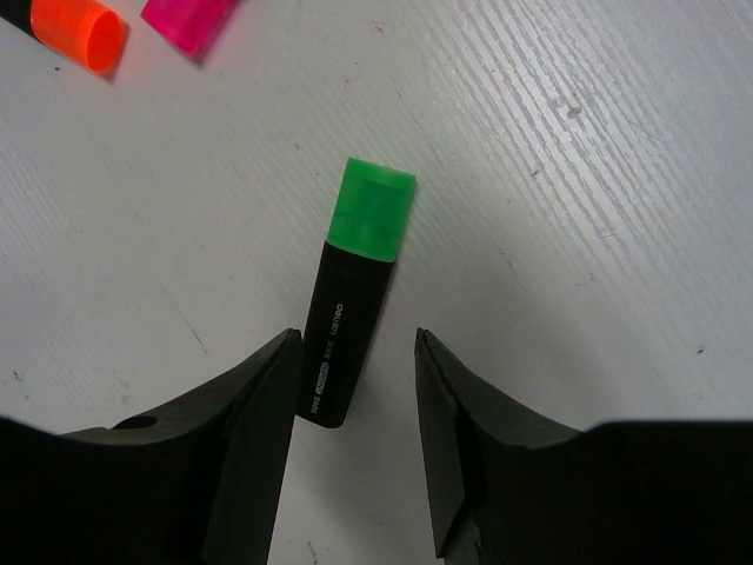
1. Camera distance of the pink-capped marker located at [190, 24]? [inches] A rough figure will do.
7 in.
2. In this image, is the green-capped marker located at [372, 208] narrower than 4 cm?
Yes.
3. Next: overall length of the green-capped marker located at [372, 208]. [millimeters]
103 mm.
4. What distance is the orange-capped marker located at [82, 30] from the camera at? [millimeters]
182 mm.
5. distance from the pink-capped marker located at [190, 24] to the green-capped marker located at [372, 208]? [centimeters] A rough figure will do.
10 cm.
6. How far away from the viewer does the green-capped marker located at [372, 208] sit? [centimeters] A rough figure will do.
16 cm.
